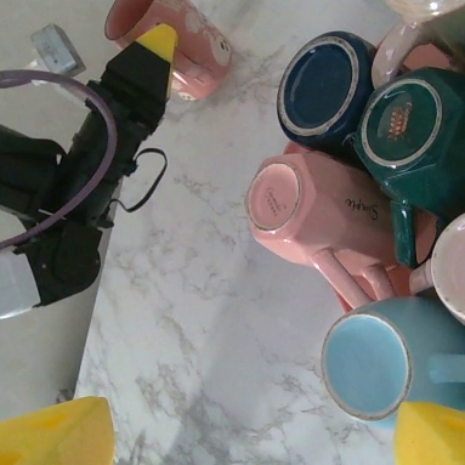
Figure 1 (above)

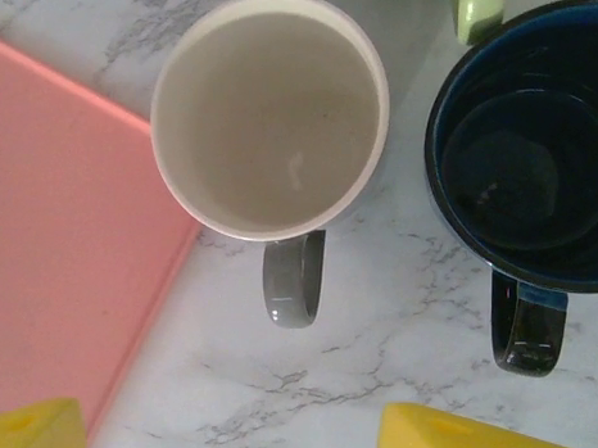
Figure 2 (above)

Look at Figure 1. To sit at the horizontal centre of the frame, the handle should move left.
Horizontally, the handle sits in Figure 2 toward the right.
